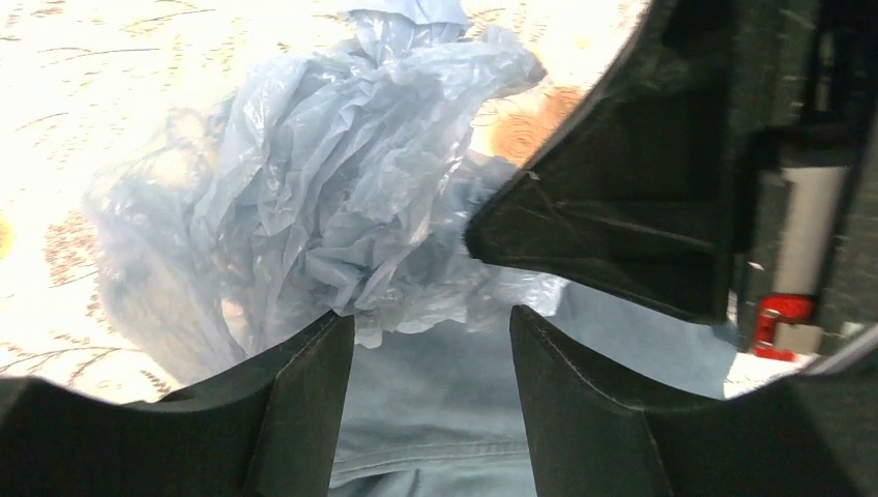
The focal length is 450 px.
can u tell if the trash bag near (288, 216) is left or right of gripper Left.
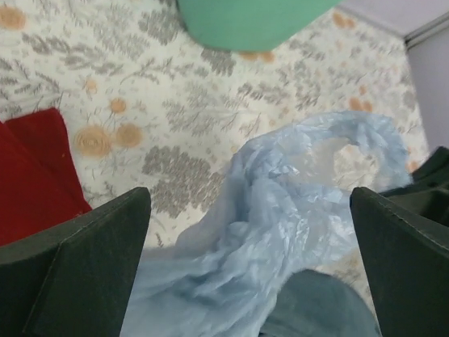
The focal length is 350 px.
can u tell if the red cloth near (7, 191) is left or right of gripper Left.
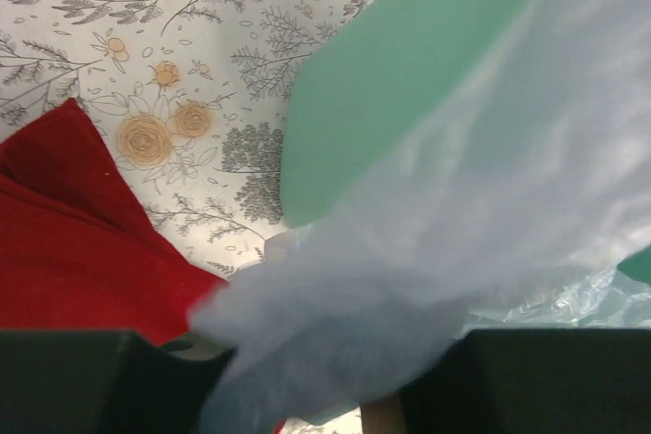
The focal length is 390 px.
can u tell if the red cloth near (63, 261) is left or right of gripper Left.
